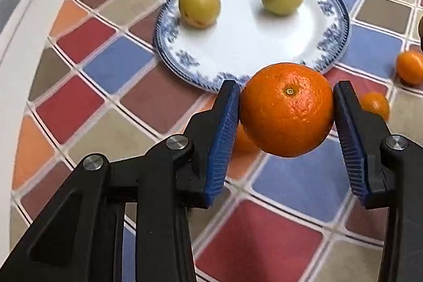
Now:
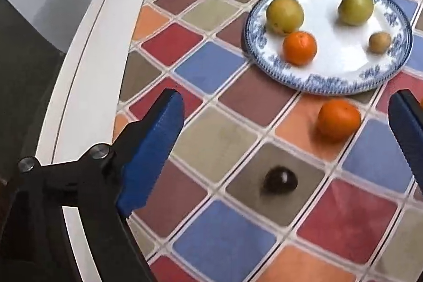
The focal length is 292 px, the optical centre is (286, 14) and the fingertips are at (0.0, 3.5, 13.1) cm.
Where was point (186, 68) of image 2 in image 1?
[94, 66]
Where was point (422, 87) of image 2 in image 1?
[360, 83]
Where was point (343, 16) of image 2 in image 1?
[267, 4]
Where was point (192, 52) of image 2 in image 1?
[103, 48]
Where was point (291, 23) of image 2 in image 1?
[204, 13]
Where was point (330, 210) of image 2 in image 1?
[235, 237]
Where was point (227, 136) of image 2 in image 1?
[124, 140]
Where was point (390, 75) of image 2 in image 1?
[319, 72]
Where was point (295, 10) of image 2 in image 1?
out of view
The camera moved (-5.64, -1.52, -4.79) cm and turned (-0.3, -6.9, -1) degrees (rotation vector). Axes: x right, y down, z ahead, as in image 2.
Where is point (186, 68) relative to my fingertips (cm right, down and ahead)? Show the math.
In image 1: (94, 66)
Lens distortion: too large to triangulate
Estimated depth ~ 33.9 cm
Right of the camera ~ -12.2 cm
Down from the camera ~ 6.7 cm
Offset = (right, down, depth) - fingertips = (-12.2, 6.7, 33.9) - (0.0, 3.5, 13.1) = (-12.2, 3.2, 20.8) cm
Between the fingers? no
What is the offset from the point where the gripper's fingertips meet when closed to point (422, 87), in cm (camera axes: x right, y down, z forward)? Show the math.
In image 1: (360, 83)
Lens distortion: too large to triangulate
Estimated depth ~ 30.5 cm
Right of the camera ~ 15.8 cm
Down from the camera ~ 8.4 cm
Offset = (right, down, depth) - fingertips = (15.8, 8.4, 30.5) - (0.0, 3.5, 13.1) = (15.8, 4.9, 17.4) cm
Between the fingers? no
